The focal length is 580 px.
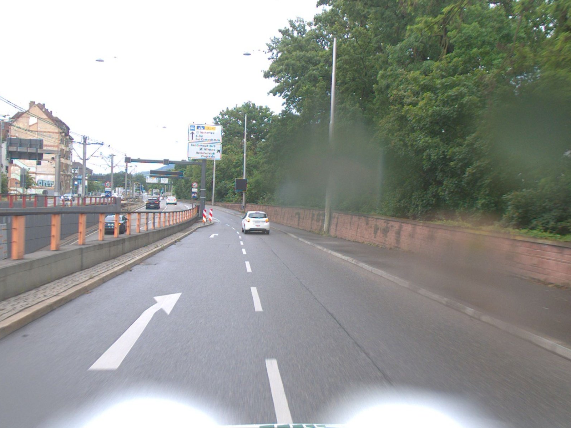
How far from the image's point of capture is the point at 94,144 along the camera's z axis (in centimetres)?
6636

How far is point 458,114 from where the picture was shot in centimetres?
1967

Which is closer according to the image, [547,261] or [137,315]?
[137,315]

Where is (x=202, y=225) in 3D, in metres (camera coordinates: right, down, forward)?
(-6.93, 0.94, 48.10)

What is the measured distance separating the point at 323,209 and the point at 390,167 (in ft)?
37.8

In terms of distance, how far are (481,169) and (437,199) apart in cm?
422

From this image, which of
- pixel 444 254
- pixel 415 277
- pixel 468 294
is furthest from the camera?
pixel 444 254

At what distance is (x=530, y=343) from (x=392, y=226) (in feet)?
55.7

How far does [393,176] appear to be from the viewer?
25582 millimetres

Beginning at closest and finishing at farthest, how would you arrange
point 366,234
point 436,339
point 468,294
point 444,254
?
point 436,339, point 468,294, point 444,254, point 366,234

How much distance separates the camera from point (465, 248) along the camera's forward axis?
1650cm

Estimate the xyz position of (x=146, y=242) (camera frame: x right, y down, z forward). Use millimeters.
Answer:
(-5197, 1026, 21511)

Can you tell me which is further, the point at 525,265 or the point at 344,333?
the point at 525,265

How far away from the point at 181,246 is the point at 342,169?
22716 millimetres

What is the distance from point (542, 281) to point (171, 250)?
43.5 ft

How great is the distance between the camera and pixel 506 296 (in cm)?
1001

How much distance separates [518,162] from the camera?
1888 centimetres

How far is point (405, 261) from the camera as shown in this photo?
1713cm

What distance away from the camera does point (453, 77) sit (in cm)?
2022

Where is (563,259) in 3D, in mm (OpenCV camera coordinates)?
(5627, 875, 11765)

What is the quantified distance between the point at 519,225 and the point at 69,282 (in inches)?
473

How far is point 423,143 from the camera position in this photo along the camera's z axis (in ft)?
64.7

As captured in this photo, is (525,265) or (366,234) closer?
(525,265)
